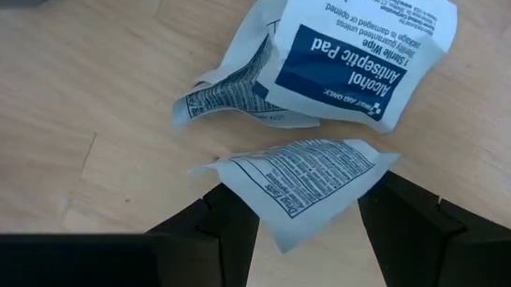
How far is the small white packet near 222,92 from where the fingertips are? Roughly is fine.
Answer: 4 centimetres
